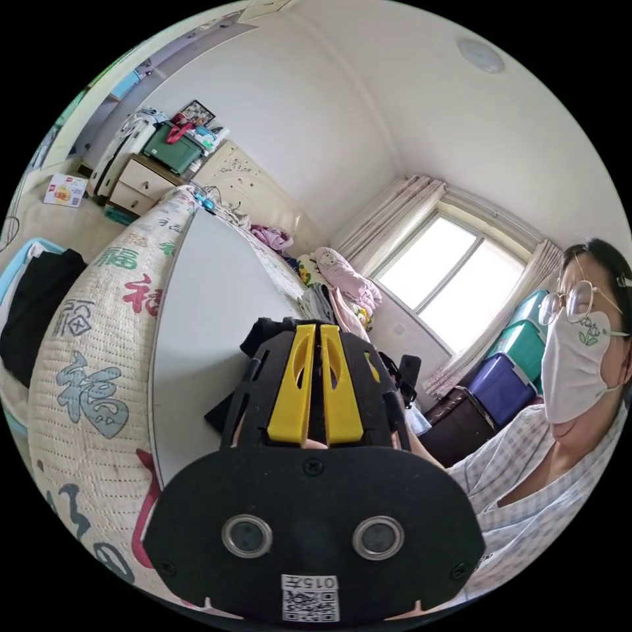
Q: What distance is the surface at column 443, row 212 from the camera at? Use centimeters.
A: 221.3
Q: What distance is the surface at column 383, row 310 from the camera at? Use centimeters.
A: 220.0
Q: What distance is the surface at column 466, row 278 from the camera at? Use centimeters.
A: 184.0
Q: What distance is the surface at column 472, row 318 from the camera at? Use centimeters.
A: 167.4
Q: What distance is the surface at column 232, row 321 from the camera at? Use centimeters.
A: 37.5
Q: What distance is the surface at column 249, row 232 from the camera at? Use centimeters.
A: 178.0
